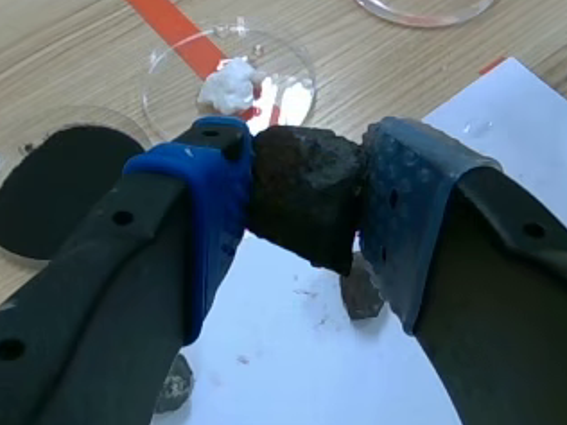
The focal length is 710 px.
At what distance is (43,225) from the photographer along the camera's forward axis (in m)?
0.320

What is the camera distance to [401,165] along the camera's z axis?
0.132 meters

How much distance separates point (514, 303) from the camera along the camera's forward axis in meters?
0.102

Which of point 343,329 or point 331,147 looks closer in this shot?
point 331,147

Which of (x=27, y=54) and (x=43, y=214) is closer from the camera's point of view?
(x=43, y=214)

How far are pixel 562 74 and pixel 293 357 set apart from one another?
20.5cm

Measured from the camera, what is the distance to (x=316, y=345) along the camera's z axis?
0.295 metres

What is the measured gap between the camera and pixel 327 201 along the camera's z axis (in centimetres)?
14.6

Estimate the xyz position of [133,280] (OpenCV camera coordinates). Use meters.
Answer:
(-0.020, 0.009, 0.095)

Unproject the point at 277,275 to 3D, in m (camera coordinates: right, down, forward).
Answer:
(-0.003, 0.027, 0.311)

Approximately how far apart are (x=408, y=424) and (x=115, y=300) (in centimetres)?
21.3

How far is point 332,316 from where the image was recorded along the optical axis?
301mm

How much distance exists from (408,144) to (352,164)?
20 millimetres

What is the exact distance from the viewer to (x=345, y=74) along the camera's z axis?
1.215 ft

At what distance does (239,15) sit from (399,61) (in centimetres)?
9.4

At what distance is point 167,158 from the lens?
11.8 cm

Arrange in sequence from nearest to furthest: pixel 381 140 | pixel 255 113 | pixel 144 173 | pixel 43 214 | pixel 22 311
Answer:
pixel 22 311
pixel 144 173
pixel 381 140
pixel 43 214
pixel 255 113

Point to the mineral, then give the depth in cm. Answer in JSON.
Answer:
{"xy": [302, 207], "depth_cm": 14.7}
